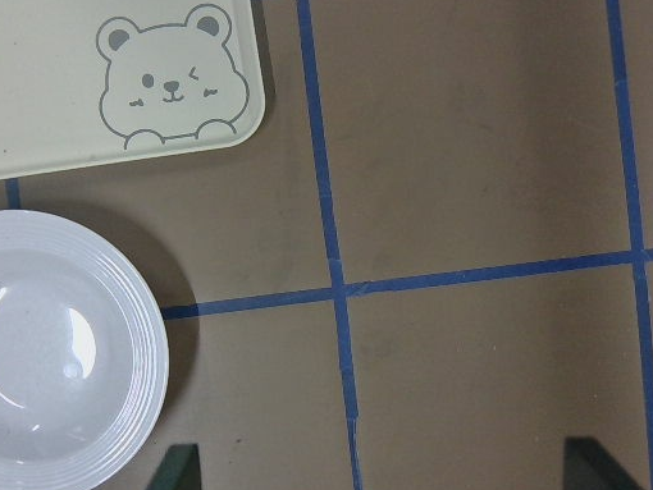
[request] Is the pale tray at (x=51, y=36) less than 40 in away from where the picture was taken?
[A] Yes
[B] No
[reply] A
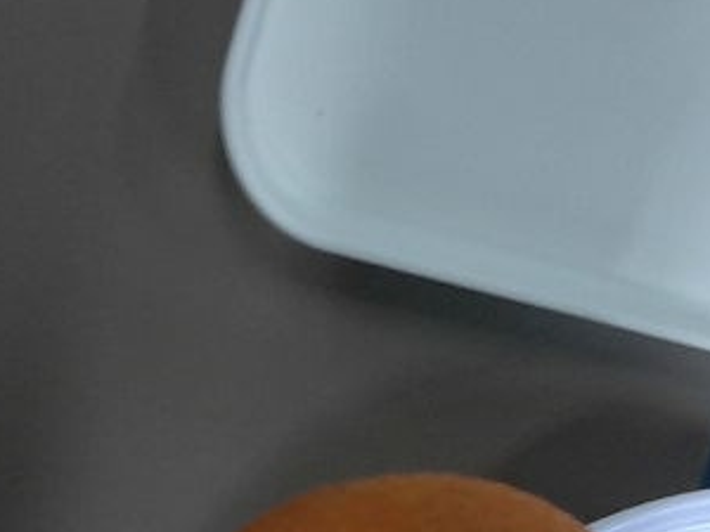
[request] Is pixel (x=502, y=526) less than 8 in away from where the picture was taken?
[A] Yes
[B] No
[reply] A
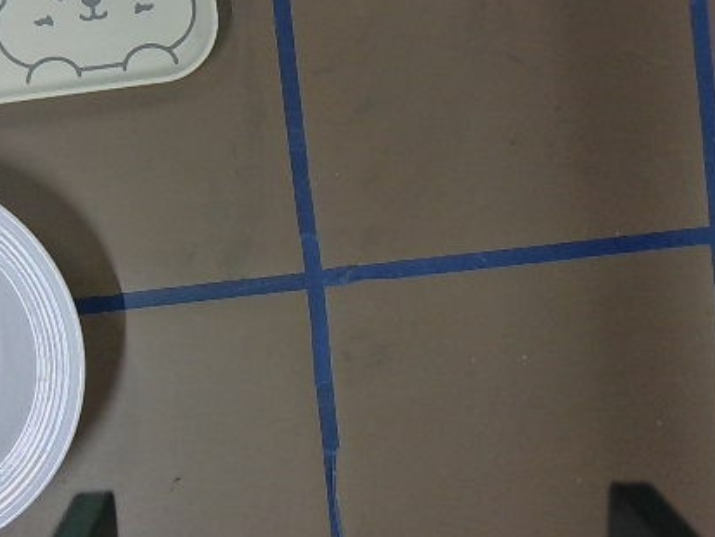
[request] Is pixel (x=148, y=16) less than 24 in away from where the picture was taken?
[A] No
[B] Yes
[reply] B
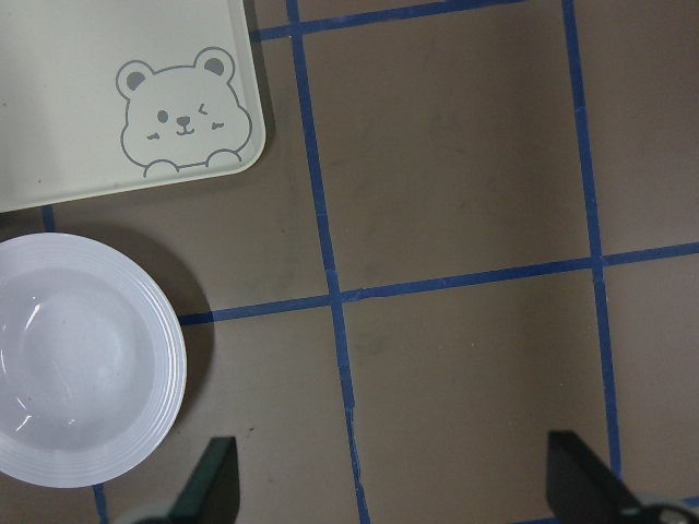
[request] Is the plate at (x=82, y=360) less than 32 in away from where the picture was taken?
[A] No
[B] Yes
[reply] B
